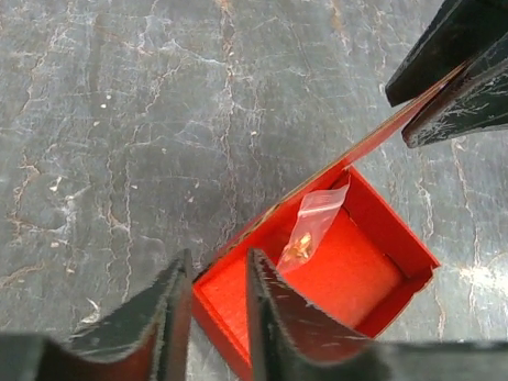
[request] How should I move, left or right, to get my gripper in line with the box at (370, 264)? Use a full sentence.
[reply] The box lies to the gripper's right.
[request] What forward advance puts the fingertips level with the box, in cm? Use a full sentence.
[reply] Along the gripper's pointing direction, the box lies ahead of the fingertips by 6.3 centimetres.
